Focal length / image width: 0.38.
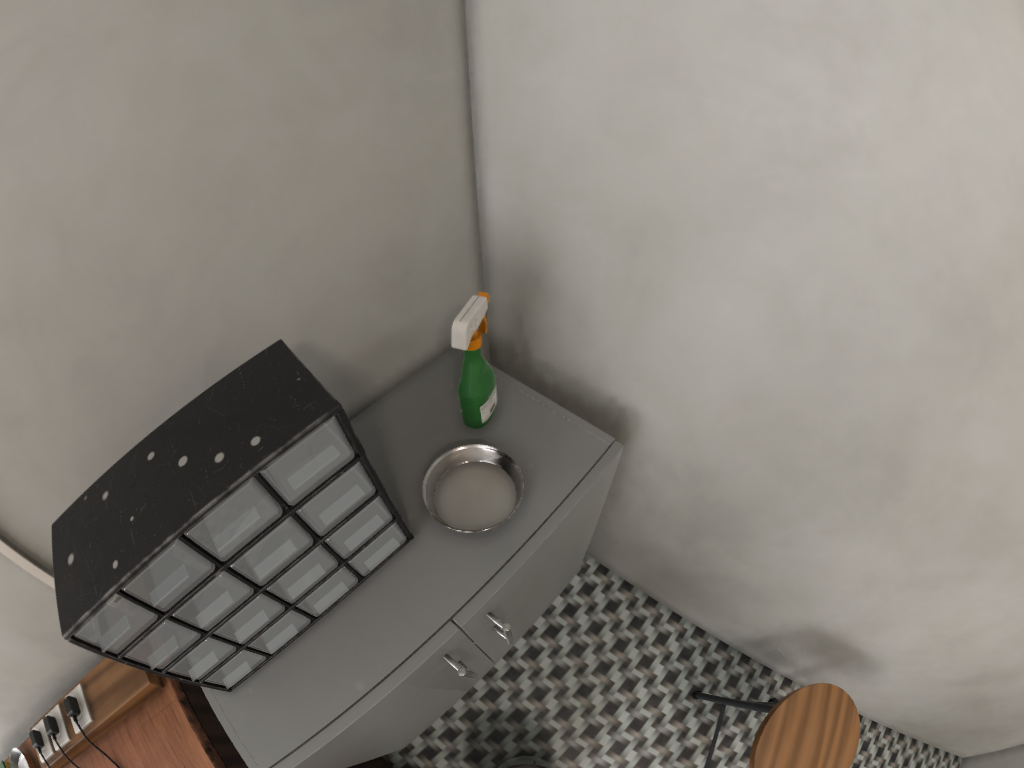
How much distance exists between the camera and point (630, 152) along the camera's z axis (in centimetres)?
45.1

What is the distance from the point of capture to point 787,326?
1.421 feet

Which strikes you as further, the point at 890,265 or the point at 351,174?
the point at 351,174

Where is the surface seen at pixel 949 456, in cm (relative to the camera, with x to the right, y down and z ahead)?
(62.5, 10.4, 29.9)

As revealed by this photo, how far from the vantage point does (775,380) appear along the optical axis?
48.7 cm

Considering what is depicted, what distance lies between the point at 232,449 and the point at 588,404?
0.677m

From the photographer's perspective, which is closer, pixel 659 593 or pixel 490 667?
pixel 490 667

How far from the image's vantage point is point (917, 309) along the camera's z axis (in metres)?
0.280

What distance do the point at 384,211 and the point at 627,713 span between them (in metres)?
1.438

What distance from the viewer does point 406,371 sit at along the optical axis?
0.776 metres

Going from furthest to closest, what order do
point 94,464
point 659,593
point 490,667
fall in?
point 659,593
point 490,667
point 94,464

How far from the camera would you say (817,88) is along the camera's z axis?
24.0 centimetres

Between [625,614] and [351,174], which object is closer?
[351,174]

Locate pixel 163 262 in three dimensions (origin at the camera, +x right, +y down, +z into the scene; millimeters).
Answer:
(-426, -148, 329)

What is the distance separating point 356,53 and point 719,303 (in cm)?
62.1

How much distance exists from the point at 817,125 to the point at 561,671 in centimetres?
139.7

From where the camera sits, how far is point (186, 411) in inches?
12.80

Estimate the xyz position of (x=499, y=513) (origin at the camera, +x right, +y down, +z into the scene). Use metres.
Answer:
(-0.018, 0.191, 0.558)

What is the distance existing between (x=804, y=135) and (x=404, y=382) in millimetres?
779

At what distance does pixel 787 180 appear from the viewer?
1.089 feet

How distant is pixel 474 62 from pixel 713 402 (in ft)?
2.293

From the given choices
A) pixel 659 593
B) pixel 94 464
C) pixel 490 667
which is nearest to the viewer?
pixel 94 464

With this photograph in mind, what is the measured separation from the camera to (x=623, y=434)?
799 millimetres
